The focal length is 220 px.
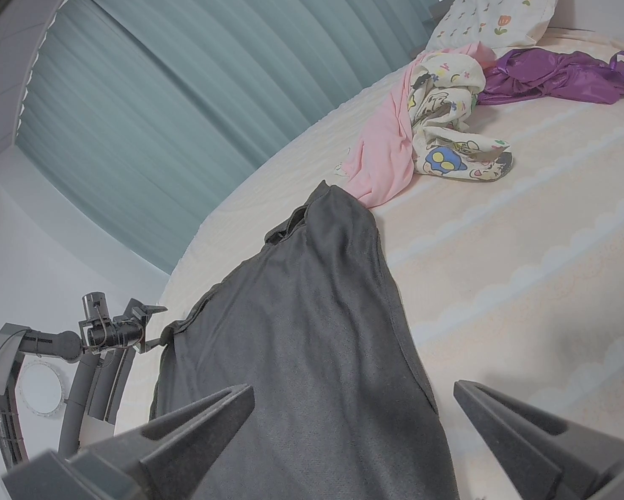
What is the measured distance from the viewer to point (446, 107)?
7.90 inches

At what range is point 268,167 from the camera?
1.056m

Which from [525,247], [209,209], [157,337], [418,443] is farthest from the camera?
[209,209]

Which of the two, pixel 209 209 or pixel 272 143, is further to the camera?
pixel 209 209

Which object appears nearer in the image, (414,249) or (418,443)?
(418,443)

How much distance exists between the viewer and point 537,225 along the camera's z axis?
116mm

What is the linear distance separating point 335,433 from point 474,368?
4.12 inches

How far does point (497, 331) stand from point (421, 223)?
0.125 metres

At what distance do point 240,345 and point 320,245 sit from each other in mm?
166

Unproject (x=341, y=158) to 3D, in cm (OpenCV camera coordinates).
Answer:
(5.9, -19.5, 45.3)

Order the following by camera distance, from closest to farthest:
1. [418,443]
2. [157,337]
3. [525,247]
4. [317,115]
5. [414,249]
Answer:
1. [418,443]
2. [525,247]
3. [414,249]
4. [157,337]
5. [317,115]

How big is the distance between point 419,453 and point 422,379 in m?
0.045

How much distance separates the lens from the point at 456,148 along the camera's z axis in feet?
0.643

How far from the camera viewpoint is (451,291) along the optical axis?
0.139 metres

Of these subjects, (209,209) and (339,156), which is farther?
(209,209)

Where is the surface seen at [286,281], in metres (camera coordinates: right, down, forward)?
(-0.033, 0.040, 0.282)

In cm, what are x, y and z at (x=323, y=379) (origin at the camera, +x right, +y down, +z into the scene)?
(0.7, 10.3, 15.8)

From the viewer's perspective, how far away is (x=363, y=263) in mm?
205

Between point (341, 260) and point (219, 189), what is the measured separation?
5.823 ft

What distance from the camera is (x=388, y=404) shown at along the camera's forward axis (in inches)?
4.40

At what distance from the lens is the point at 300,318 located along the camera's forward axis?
0.728 ft

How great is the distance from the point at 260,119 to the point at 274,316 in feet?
4.936

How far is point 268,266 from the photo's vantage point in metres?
0.343
